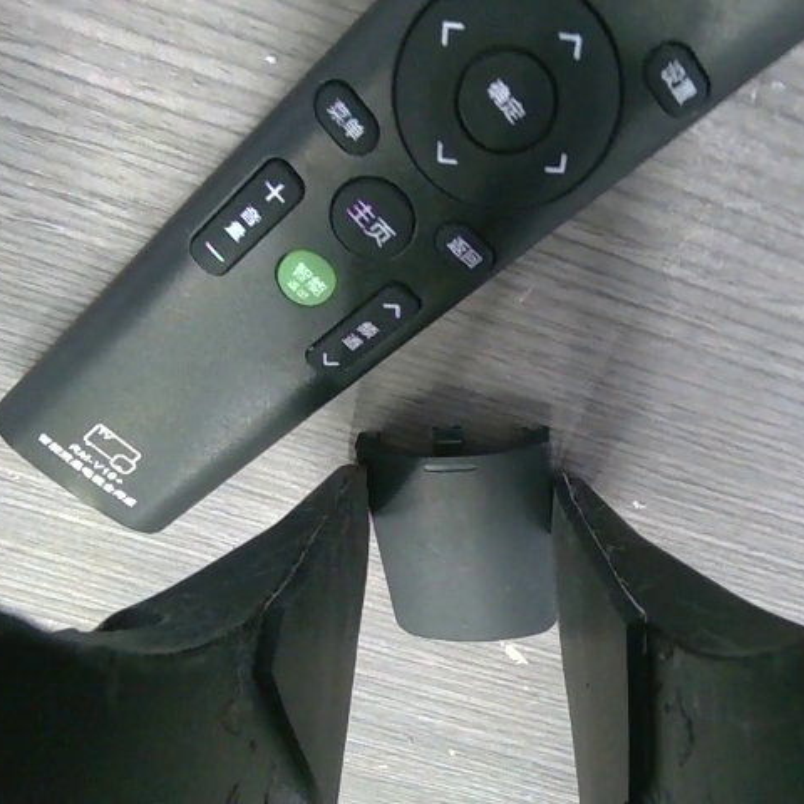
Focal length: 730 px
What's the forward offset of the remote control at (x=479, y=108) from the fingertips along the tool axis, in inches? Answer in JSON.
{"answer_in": 0.3}
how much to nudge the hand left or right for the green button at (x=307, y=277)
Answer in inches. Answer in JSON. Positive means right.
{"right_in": -0.9}
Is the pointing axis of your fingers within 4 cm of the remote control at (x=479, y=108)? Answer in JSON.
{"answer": false}
